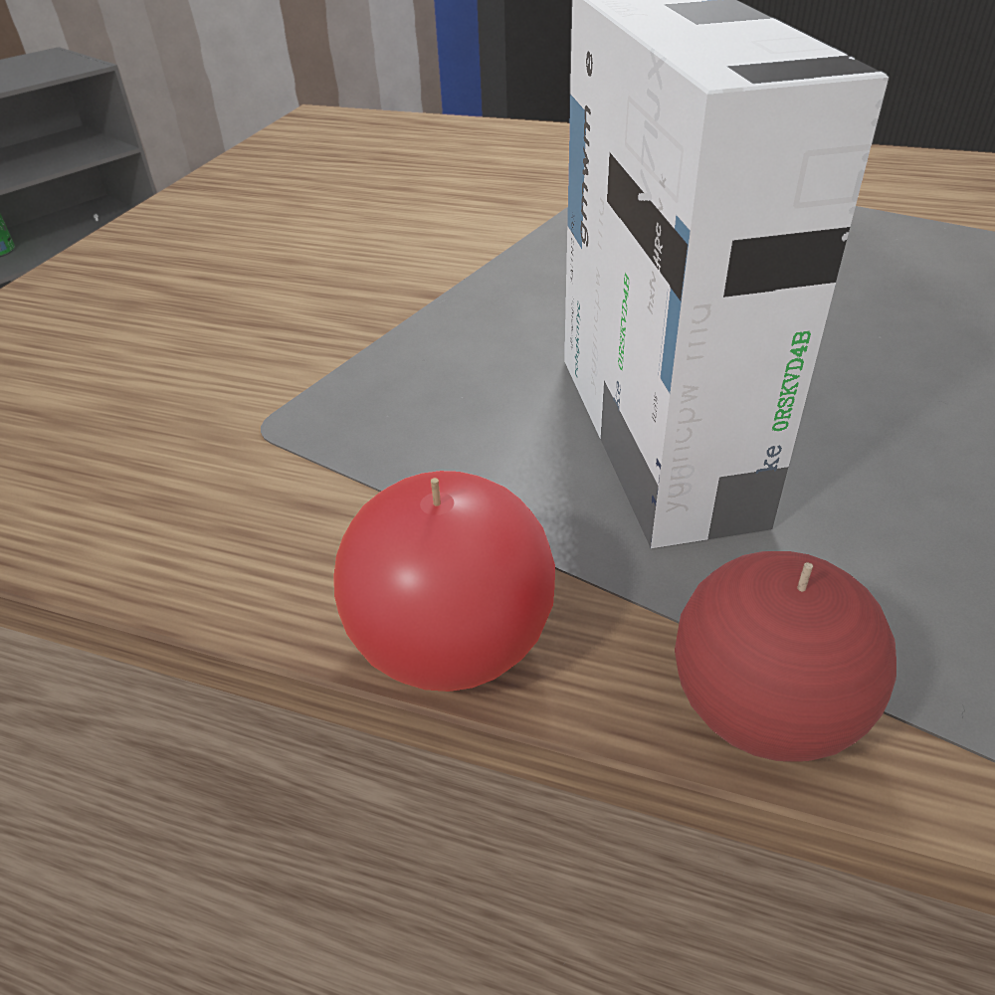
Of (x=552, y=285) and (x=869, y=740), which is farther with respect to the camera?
(x=552, y=285)

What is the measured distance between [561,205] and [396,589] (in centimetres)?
47.6

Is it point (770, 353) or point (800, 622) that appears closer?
point (800, 622)

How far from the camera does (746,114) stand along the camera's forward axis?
244mm

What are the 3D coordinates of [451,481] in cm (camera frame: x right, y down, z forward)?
(-1.6, -0.6, 29.0)

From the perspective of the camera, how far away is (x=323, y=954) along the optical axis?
1.118 meters

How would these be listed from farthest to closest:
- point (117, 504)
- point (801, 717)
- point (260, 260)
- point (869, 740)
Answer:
point (260, 260), point (117, 504), point (869, 740), point (801, 717)

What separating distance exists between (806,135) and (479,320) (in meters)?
0.287

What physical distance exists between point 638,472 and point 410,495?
12.1 centimetres

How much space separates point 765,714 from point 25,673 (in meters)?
1.580

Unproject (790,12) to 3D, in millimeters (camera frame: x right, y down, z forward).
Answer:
(602, -996, 1689)

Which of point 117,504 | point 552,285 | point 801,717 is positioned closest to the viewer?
point 801,717

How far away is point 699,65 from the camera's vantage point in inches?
10.17

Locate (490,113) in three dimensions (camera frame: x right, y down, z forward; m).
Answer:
(-0.014, -0.716, 1.533)

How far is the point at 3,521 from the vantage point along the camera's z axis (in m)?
0.392

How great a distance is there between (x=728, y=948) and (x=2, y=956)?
3.256 feet

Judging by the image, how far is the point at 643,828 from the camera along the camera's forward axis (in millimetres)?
1235

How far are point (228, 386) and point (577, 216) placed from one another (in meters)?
0.220

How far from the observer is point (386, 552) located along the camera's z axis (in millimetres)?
270

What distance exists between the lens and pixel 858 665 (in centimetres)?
24.5

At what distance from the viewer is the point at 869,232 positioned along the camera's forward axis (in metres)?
0.594

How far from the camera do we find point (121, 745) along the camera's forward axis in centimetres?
137.3
